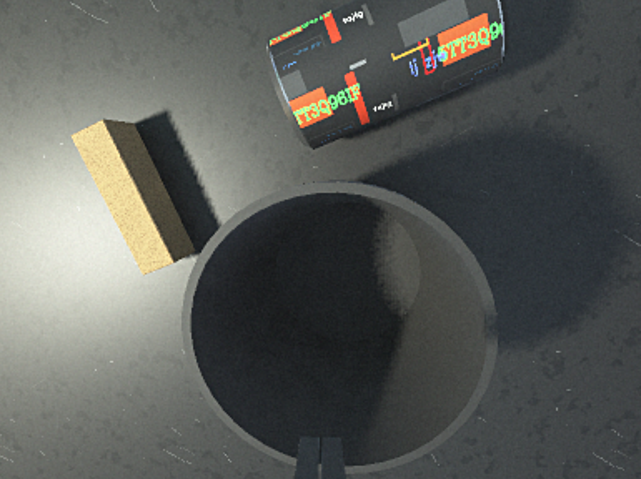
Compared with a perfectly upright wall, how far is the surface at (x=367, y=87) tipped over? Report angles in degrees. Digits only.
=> 60
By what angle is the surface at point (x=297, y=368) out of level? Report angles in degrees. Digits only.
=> 80
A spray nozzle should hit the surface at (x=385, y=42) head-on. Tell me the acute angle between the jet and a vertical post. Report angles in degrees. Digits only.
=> 1
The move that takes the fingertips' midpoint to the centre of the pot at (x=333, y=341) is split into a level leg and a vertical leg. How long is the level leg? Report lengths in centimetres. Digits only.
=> 0.3
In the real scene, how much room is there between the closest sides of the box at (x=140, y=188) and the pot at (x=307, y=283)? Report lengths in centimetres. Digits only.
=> 5.3
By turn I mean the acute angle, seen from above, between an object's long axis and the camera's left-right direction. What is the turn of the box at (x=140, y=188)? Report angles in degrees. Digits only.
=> 68
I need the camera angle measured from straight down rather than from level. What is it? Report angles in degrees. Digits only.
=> 14
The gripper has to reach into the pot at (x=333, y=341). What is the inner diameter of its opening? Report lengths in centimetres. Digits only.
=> 14.0
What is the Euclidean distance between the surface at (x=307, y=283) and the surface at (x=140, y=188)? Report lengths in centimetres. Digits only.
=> 13.3
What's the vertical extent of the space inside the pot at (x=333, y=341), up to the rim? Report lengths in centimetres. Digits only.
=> 11.0
